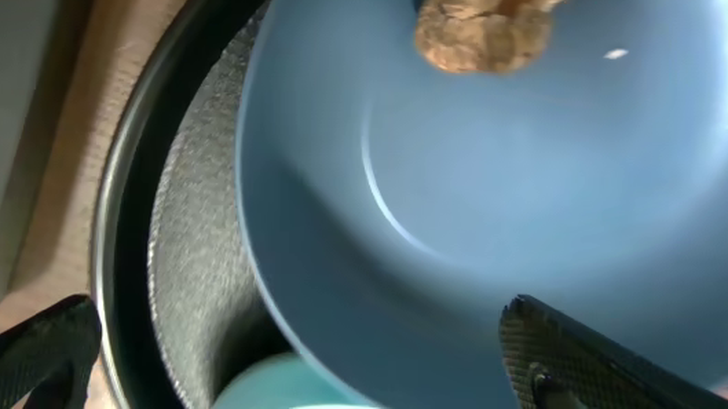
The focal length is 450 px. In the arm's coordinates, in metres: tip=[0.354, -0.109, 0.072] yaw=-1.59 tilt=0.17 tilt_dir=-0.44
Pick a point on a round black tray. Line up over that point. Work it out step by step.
Round black tray: at (128, 230)
Spot straight below the gripper: (289, 218)
Gap right in the image ≈ -0.060 m
Gap up in the image ≈ -0.014 m
Image right, in the arm's axes = (cos(yaw), sin(yaw)) = (cos(-1.59), sin(-1.59)) = (-0.019, -1.000)
Image up, in the arm's axes = (-sin(yaw), cos(yaw)) = (1.000, -0.019)
Move = gap right · image right + gap up · image up = -0.060 · (-0.019, -1.000) + (-0.014) · (1.000, -0.019) = (-0.013, 0.060) m
Goal = tip + move = (0.354, -0.109) + (-0.013, 0.060) = (0.341, -0.049) m
Distance to move = √((-0.013)² + 0.060²) = 0.061 m
Lined up before the move (within 0.02 m)? 0.061 ≥ 0.02, so no
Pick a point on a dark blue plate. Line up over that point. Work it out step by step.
Dark blue plate: at (520, 189)
Spot straight below the gripper: (289, 218)
Gap right in the image ≈ 0.091 m
Gap up in the image ≈ -0.001 m
Image right, in the arm's axes = (cos(yaw), sin(yaw)) = (cos(-1.59), sin(-1.59)) = (-0.019, -1.000)
Image up, in the arm's axes = (-sin(yaw), cos(yaw)) = (1.000, -0.019)
Move = gap right · image right + gap up · image up = 0.091 · (-0.019, -1.000) + (-0.001) · (1.000, -0.019) = (-0.003, -0.091) m
Goal = tip + move = (0.354, -0.109) + (-0.003, -0.091) = (0.351, -0.200) m
Distance to move = √((-0.003)² + (-0.091)²) = 0.091 m
Lined up before the move (within 0.02 m)? 0.091 ≥ 0.02, so no
